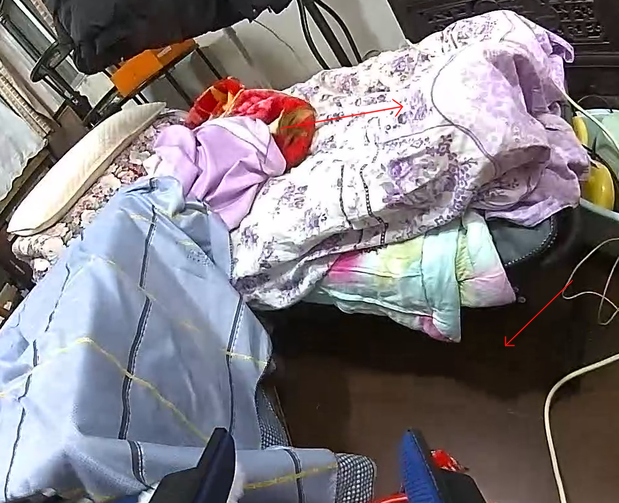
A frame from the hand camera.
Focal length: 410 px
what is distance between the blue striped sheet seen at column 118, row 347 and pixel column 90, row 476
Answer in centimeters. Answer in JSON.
{"result_cm": 15}
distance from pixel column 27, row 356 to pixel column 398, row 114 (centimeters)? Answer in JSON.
{"result_cm": 50}
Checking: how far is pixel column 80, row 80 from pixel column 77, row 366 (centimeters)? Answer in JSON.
{"result_cm": 231}
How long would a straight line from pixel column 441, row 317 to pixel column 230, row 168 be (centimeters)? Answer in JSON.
{"result_cm": 45}
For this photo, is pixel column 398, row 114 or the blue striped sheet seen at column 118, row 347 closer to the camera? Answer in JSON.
{"result": "blue striped sheet seen at column 118, row 347"}
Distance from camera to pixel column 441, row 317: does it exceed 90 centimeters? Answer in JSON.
{"result": false}
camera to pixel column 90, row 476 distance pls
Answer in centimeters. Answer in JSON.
{"result_cm": 23}
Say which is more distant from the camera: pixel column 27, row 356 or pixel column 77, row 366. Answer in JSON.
{"result": "pixel column 27, row 356"}
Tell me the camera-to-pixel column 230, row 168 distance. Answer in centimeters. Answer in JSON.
{"result_cm": 71}
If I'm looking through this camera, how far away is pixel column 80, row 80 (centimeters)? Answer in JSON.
{"result_cm": 197}
